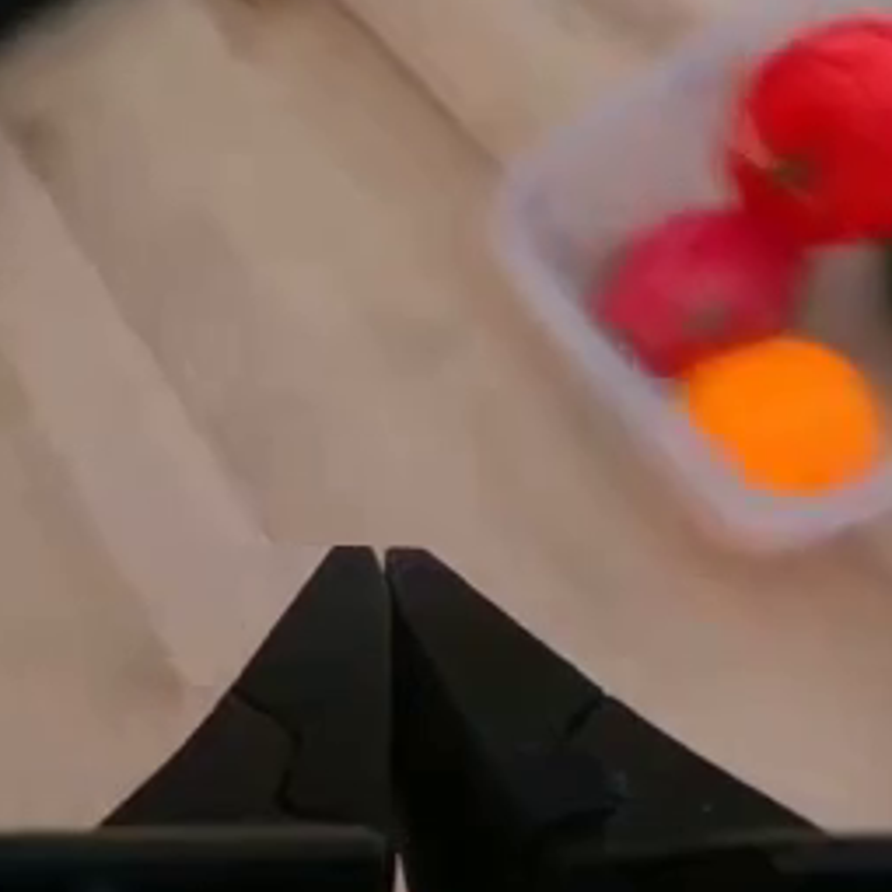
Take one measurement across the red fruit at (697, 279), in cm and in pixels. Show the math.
True span ≈ 4.0 cm
Opposite edges: (672, 217), (726, 349)
Apparent span = sqrt((726 - 672)^2 + (349 - 217)^2) = 143 px
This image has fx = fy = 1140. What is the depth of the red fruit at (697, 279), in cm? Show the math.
Distance from the camera = focal length * true span / apparent span = 1140 * 4.0 / 143 = 31.9 cm
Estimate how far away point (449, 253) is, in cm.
38.5
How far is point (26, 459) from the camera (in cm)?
39.0
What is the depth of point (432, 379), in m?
0.367
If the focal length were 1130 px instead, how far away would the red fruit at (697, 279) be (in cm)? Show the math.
Distance from the camera = focal length * true span / apparent span = 1130 * 4.0 / 143 = 31.6 cm
